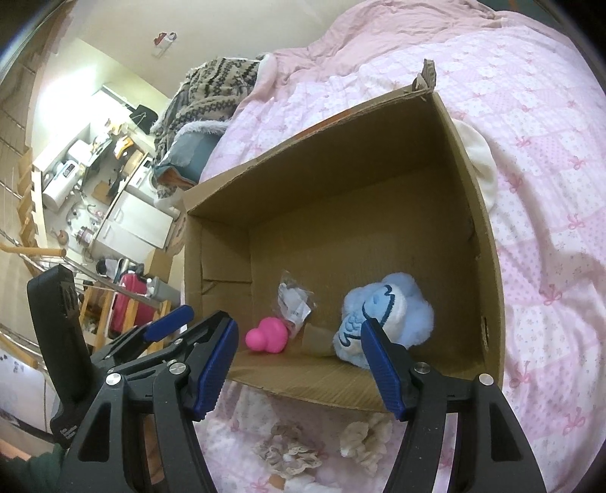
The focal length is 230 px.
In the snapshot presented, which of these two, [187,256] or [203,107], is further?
[203,107]

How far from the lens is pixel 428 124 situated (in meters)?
0.124

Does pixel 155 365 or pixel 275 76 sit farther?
pixel 275 76

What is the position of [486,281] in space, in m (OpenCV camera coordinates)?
(0.107, 0.010, 0.104)

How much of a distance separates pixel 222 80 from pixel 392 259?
89.4 centimetres

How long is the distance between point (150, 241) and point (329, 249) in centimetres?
261.5

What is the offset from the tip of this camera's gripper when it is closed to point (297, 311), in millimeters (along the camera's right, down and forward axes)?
(-5, 16, 121)

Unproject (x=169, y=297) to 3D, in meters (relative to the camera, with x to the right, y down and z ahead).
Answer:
(-0.952, 0.250, 1.488)

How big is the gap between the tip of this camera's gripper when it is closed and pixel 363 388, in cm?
6.6

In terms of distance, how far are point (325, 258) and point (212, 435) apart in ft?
0.984

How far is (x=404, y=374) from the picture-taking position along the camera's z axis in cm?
7.3

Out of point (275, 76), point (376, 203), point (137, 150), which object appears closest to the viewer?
point (376, 203)

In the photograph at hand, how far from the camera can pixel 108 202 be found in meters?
2.007

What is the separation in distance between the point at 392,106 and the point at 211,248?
0.815 ft

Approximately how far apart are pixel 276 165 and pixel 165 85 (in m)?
1.799

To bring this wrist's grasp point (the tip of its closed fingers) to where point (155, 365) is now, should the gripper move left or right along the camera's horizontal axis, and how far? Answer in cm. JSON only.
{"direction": "left", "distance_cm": 9.4}

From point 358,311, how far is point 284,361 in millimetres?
111

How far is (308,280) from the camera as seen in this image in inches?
10.26

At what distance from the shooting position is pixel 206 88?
0.629 meters

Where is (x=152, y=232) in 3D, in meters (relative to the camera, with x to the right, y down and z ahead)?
(-1.701, -0.355, 2.261)

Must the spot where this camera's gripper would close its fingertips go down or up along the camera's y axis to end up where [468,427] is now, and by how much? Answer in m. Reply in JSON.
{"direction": "down", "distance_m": 0.021}

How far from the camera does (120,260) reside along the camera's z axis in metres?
1.872

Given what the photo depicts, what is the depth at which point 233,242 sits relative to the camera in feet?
1.005

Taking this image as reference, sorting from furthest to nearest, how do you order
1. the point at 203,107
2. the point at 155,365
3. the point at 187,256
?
the point at 203,107 → the point at 187,256 → the point at 155,365

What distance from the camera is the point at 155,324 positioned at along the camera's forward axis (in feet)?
0.612

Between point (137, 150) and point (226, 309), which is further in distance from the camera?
point (137, 150)

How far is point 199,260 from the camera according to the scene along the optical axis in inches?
10.23
